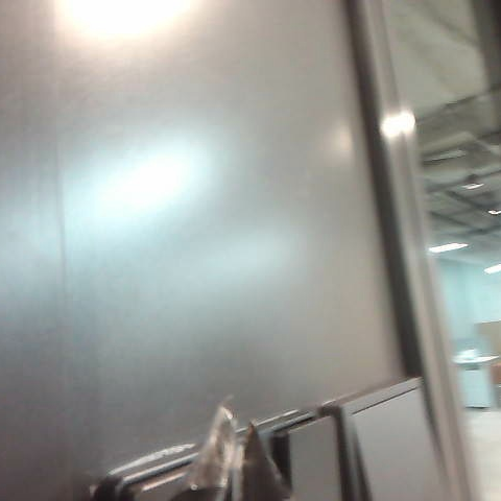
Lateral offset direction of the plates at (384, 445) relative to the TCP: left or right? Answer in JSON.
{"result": "right"}
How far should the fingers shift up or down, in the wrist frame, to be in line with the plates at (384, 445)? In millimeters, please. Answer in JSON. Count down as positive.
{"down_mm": 90}
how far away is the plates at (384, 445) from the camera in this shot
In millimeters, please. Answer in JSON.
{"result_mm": 201}
